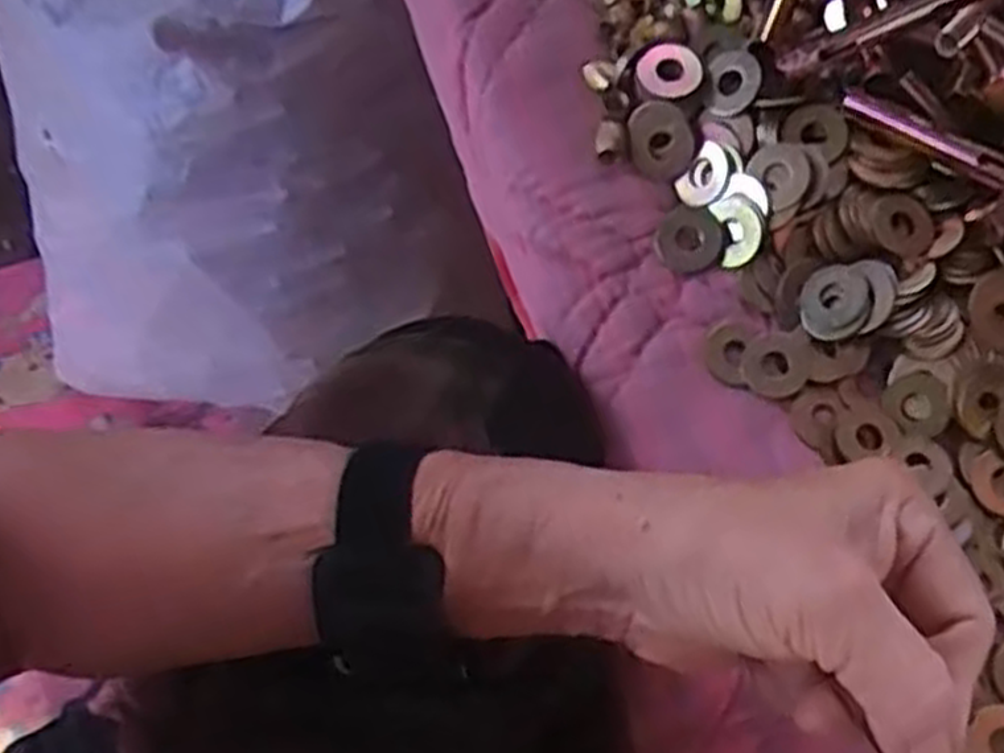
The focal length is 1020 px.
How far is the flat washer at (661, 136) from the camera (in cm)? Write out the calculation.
Edges: (661, 101), (661, 181)
Real size: about 3.1 cm
Apparent size = 181 - 101 = 80 px
Depth = focal length * real size / apparent size = 1020 * 3.1 / 80 = 39.5 cm
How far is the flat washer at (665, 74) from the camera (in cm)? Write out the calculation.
Edges: (634, 71), (703, 71)
Real size: about 2.6 cm
Apparent size = 703 - 634 = 69 px
Depth = focal length * real size / apparent size = 1020 * 2.6 / 69 = 38.4 cm
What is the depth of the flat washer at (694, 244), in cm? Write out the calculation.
Edges: (687, 206), (687, 276)
Real size: about 2.6 cm
Apparent size = 276 - 206 = 70 px
Depth = focal length * real size / apparent size = 1020 * 2.6 / 70 = 37.9 cm
